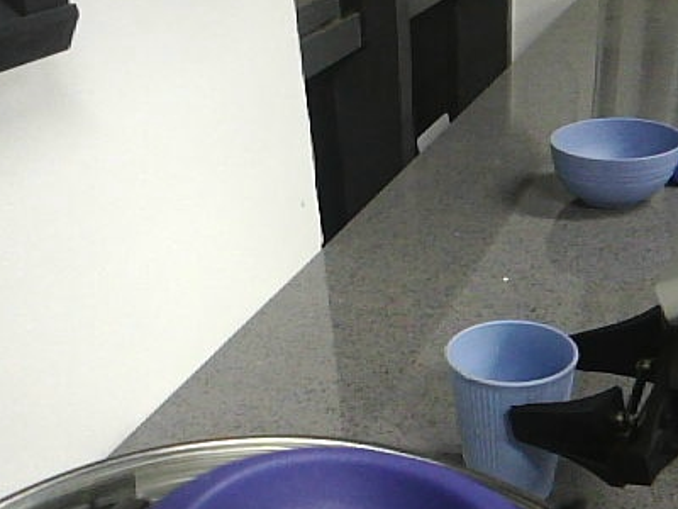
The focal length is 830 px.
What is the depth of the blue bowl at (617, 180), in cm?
85.0
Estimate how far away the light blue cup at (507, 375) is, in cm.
53.4
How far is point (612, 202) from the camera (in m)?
0.91
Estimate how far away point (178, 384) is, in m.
0.71
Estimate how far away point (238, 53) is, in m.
0.71
